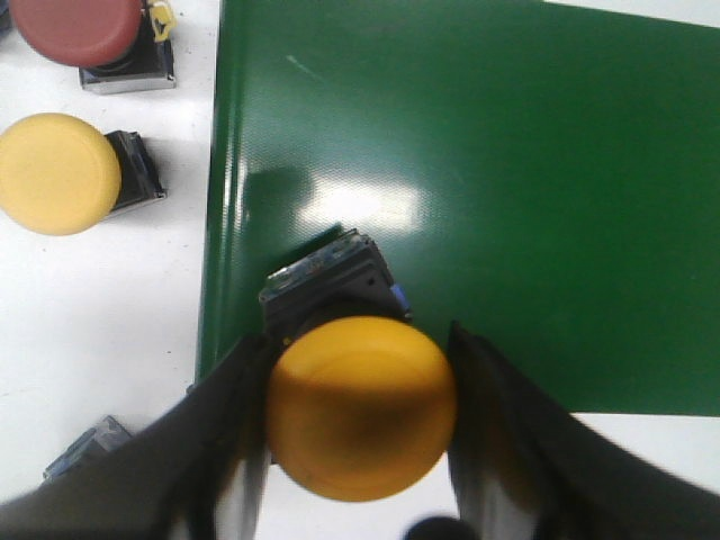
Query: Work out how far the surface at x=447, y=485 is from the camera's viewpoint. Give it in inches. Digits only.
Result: 11.2
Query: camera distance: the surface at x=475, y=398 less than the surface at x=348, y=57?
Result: yes
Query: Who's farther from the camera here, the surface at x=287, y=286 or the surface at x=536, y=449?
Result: surface at x=287, y=286
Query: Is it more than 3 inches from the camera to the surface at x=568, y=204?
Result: yes
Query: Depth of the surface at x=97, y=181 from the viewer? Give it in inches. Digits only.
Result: 6.9
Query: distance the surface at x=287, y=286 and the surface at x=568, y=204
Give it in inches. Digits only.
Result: 4.5
